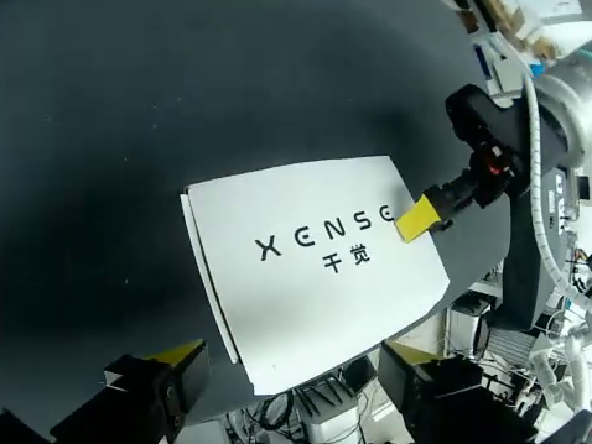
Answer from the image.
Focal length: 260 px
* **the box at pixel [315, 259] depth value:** 181 millimetres.
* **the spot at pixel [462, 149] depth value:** 383 millimetres.
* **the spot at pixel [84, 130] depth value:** 168 millimetres.
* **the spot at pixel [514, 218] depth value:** 779 millimetres.
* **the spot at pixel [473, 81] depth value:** 426 millimetres.
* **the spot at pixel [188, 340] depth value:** 210 millimetres.
